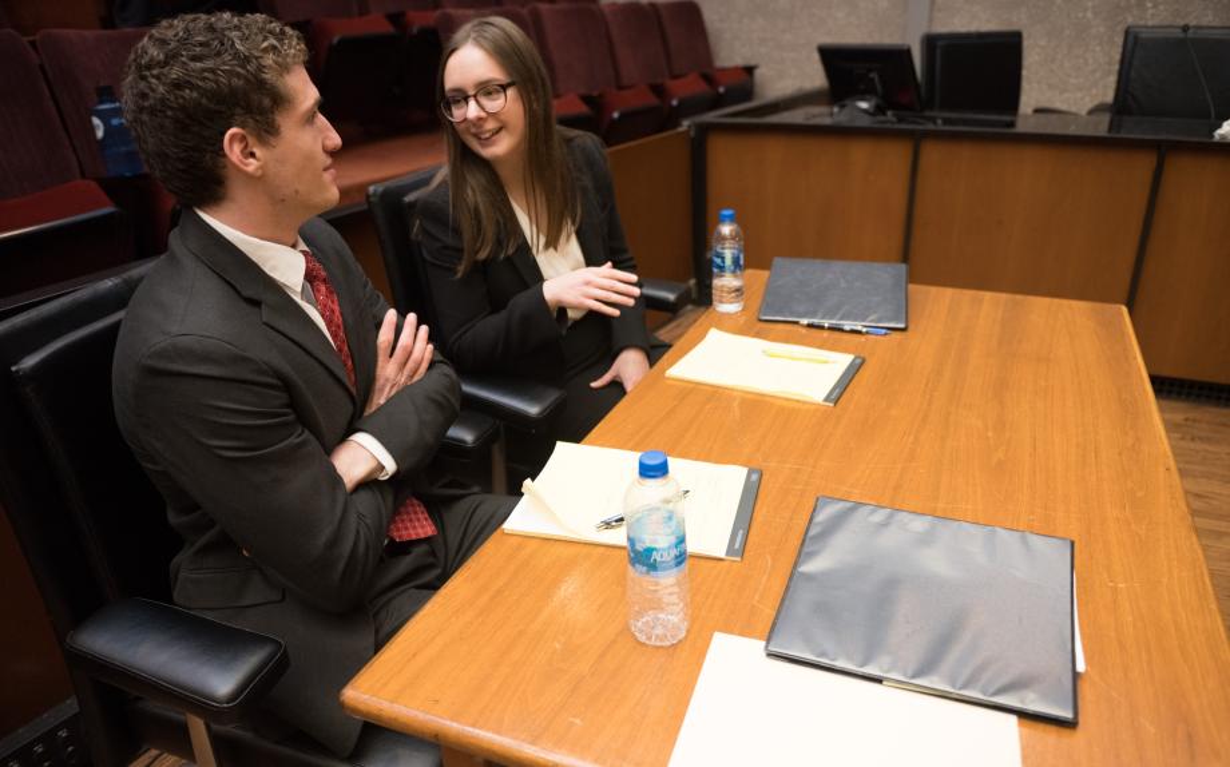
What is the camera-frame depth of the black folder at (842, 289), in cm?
169.3
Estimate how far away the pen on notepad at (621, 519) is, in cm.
99.7
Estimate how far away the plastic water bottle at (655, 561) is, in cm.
82.9
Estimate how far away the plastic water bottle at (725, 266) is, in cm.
172.1
